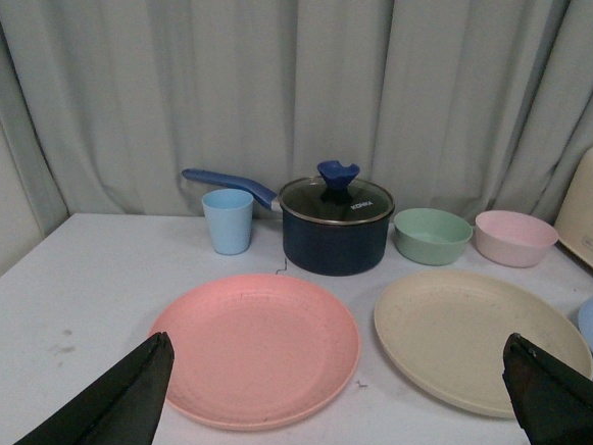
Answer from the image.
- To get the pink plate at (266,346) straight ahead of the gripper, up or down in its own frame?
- To aim directly at the pink plate at (266,346), the end effector must shift, in its own frame, down.
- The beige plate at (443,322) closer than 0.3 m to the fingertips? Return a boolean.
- false
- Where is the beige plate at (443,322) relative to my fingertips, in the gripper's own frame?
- The TCP reaches the beige plate at (443,322) after a tool-frame translation of 0.175 m to the right, 0.252 m down and 0.306 m forward.
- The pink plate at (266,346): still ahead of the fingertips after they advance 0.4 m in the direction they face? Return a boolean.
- false
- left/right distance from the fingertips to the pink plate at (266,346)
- The lateral shift required before the jaws line up with the pink plate at (266,346) is 0.037 m to the left.
